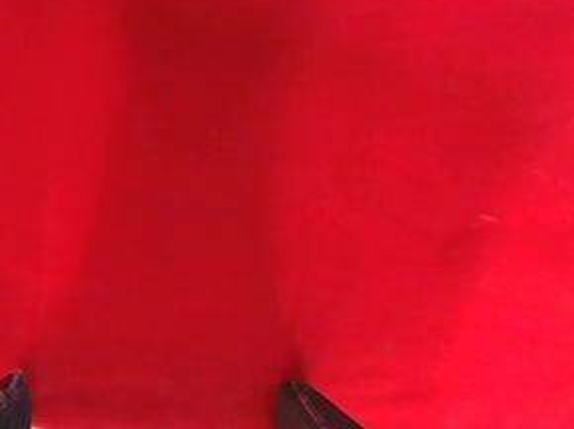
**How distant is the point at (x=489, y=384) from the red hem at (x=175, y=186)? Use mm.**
72 millimetres

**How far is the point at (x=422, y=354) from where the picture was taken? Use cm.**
15.0 centimetres

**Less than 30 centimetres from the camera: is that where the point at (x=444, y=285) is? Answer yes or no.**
Yes

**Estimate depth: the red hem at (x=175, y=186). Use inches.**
5.3 inches

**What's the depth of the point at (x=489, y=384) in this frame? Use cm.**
15.4 centimetres

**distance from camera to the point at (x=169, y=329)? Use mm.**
144 millimetres

